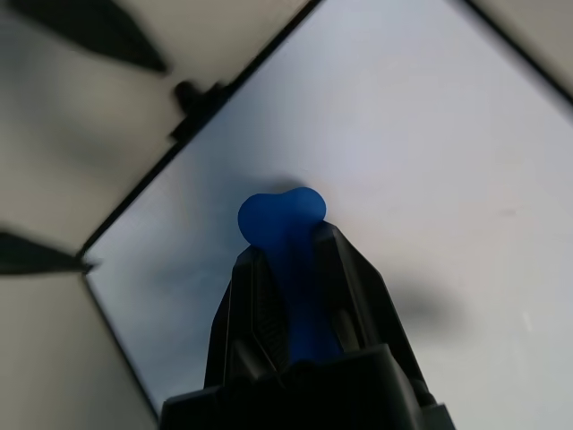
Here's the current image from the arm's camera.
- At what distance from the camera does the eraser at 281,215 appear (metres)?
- around 0.124 metres
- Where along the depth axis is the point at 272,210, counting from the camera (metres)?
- around 0.125 metres
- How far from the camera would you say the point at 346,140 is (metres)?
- around 0.133 metres
